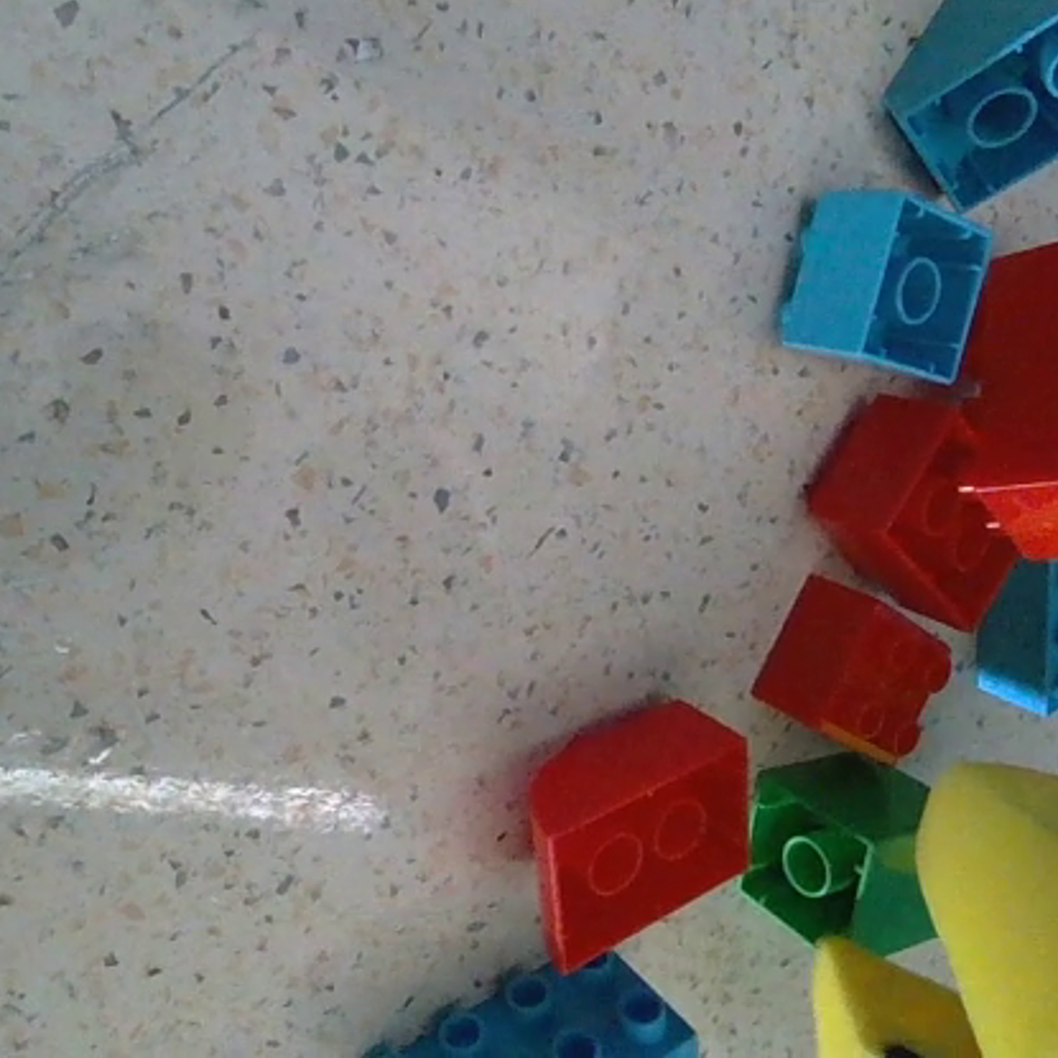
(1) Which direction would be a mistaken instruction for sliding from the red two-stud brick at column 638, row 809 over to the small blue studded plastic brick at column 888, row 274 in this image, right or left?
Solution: left
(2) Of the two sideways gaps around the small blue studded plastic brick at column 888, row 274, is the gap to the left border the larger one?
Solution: yes
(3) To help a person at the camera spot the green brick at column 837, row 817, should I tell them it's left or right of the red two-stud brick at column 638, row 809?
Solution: right
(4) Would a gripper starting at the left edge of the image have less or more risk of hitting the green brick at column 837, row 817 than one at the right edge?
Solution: less
